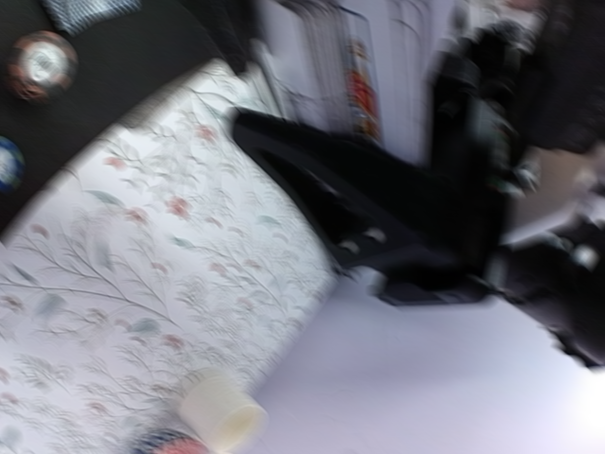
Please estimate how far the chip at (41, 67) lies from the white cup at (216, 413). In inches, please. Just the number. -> 15.5
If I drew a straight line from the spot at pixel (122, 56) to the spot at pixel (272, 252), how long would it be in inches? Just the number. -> 12.1
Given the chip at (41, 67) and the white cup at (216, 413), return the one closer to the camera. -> chip
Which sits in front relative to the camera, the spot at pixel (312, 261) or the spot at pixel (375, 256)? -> spot at pixel (375, 256)
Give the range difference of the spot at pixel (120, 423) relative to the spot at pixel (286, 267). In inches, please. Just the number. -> -6.7
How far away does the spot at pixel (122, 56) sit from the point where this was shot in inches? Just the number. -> 7.9
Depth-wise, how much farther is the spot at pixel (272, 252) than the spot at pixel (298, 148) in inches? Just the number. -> 13.5
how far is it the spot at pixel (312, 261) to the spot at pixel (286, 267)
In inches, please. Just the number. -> 2.6
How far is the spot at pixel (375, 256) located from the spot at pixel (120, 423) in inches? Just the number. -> 15.5
